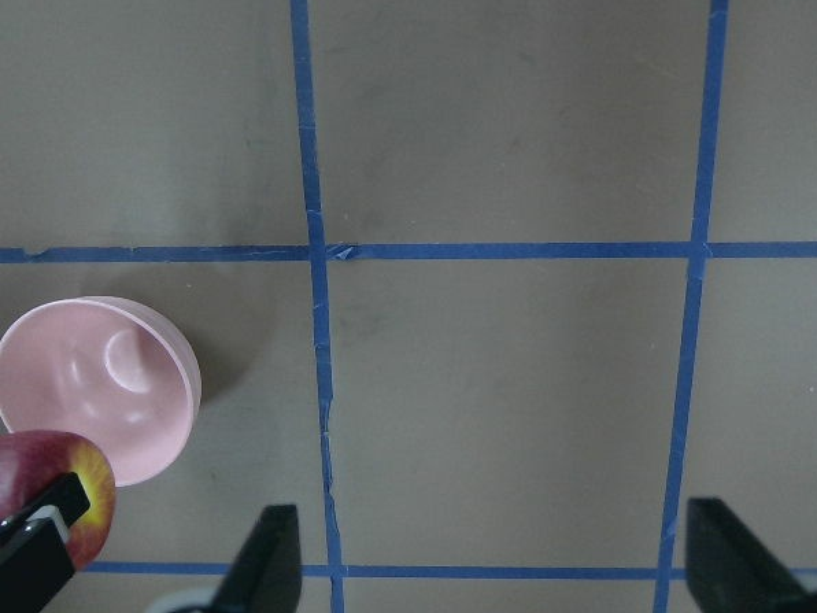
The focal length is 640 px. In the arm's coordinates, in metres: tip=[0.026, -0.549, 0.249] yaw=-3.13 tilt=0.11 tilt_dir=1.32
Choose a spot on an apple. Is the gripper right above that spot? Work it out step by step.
Apple: pixel (34, 457)
Where the gripper would land: (474, 298)
Error right in the picture ~ -0.209 m
Error up in the picture ~ -0.046 m
Picture right, in the arm's axes = (cos(yaw), sin(yaw)) = (cos(-3.13), sin(-3.13)) = (-1.000, -0.012)
Picture up, in the arm's axes = (-sin(yaw), cos(yaw)) = (0.012, -1.000)
Move = error right * picture right + error up * picture up = -0.209 * (-1.000, -0.012) + (-0.046) * (0.012, -1.000) = (0.208, 0.049) m
Goal = tip + move = (0.026, -0.549) + (0.208, 0.049) = (0.234, -0.500) m
Length of the move = sqrt(0.208**2 + 0.049**2) = 0.214 m
Lined up (within 0.02 m)? 0.214 >= 0.02, so no
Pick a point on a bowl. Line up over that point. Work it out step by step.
Bowl: pixel (102, 368)
Where the gripper would land: (474, 298)
Error right in the picture ~ -0.249 m
Error up in the picture ~ -0.046 m
Picture right, in the arm's axes = (cos(yaw), sin(yaw)) = (cos(-3.13), sin(-3.13)) = (-1.000, -0.012)
Picture up, in the arm's axes = (-sin(yaw), cos(yaw)) = (0.012, -1.000)
Move = error right * picture right + error up * picture up = -0.249 * (-1.000, -0.012) + (-0.046) * (0.012, -1.000) = (0.248, 0.049) m
Goal = tip + move = (0.026, -0.549) + (0.248, 0.049) = (0.274, -0.500) m
Length of the move = sqrt(0.248**2 + 0.049**2) = 0.253 m
Lined up to begin with (within 0.02 m)? 0.253 >= 0.02, so no
